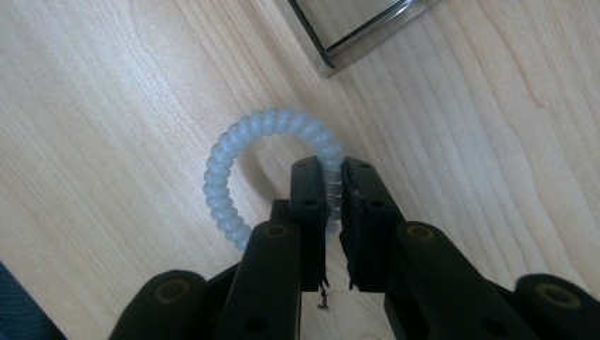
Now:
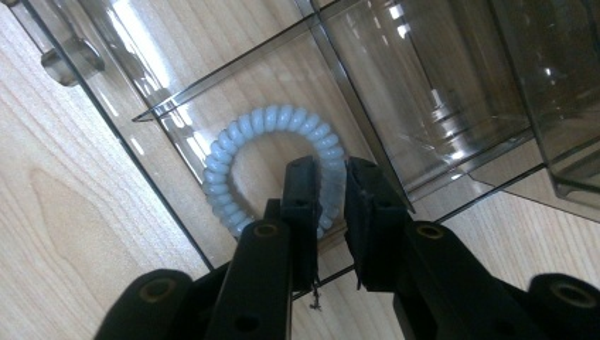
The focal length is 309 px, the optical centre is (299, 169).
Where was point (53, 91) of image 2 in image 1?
out of view
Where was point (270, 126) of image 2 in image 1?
moved
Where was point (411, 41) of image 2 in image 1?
out of view
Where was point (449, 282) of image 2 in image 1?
on the gripper
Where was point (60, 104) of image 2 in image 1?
out of view
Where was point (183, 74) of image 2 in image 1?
out of view
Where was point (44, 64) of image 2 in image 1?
out of view
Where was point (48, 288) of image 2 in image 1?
[135, 83]
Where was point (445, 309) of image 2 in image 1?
on the gripper
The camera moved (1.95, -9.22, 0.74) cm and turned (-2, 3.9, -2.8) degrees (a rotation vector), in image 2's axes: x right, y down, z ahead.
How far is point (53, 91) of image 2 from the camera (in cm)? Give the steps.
Same point in image 1: out of view, so can't triangulate
Depth by eye ~ 10.5 cm
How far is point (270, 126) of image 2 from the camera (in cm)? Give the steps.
Same point in image 1: it moved, so can't triangulate
Depth by eye ~ 10.2 cm
